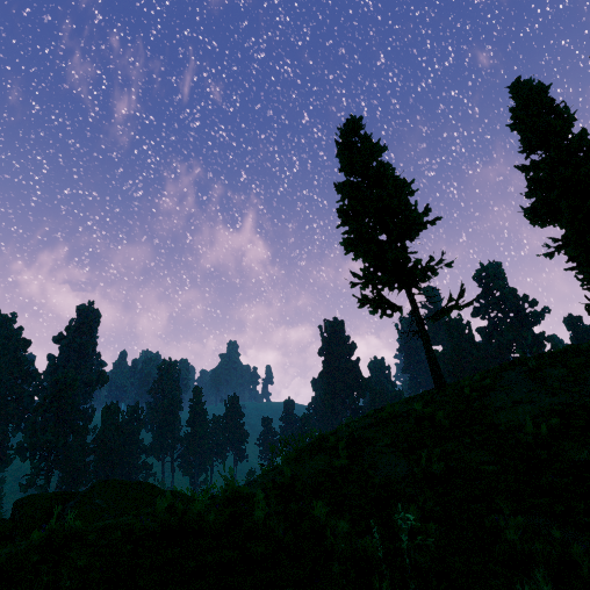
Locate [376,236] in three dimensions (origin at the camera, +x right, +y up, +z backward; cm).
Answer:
(405, 295, -1831)

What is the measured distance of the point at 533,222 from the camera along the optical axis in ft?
65.3

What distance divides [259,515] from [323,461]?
18.2 ft

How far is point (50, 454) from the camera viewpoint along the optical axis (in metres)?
81.1

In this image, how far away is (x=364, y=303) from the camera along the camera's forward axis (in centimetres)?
1799

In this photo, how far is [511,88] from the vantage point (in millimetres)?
22106

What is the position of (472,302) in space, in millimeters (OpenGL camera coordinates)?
(7841, -284, -16634)

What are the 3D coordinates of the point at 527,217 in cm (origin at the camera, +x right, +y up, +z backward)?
(1280, 430, -2035)

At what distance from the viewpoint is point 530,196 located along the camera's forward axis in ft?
69.7

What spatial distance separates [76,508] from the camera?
965 centimetres

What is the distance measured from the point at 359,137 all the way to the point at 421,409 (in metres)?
17.4

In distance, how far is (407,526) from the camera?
348 cm

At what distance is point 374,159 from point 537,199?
8976 mm

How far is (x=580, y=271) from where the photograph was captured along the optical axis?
85.1 ft

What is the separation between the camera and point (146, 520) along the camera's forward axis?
17.1 feet
